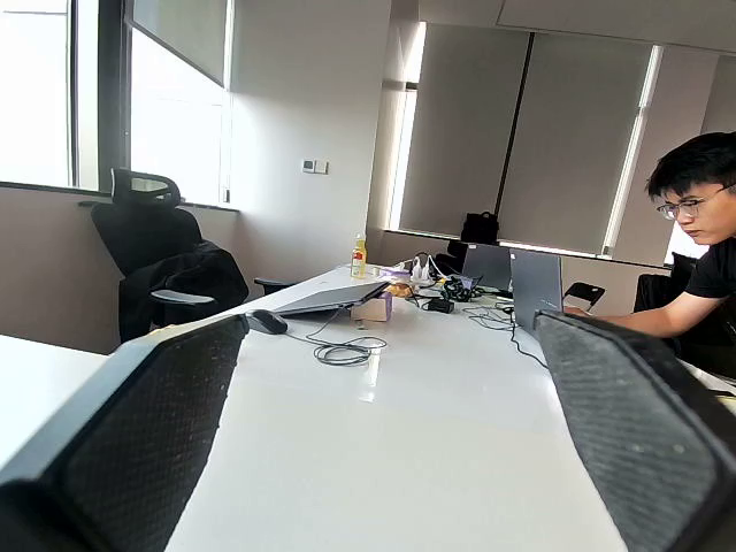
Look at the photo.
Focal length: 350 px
(1) Taking depth into account, what's the distance between pixel (208, 436) and pixel (305, 474)? Roughly is fine.
Solution: approx. 28 centimeters
(2) Depth estimate for pixel (208, 436), please. Roughly is fine.
Solution: approx. 8 centimeters
(3) How far into the scene is pixel (551, 320), counting from the camera? Roughly is fine.
Solution: approx. 9 centimeters
(4) how far between pixel (92, 459) and pixel (458, 378)
Roughly is fine.
Solution: approx. 59 centimeters
(5) Give an estimate of the distance between pixel (551, 320) and pixel (404, 435). Roughly is fine.
Solution: approx. 36 centimeters
(6) How far does the camera sit from pixel (92, 459)? Roughly is fine.
Solution: approx. 5 centimeters
(7) Would pixel (404, 435) be more than 70 centimeters from the camera in this shot?
Solution: no
(8) depth check: pixel (458, 378) beyond pixel (305, 474)?
Solution: yes
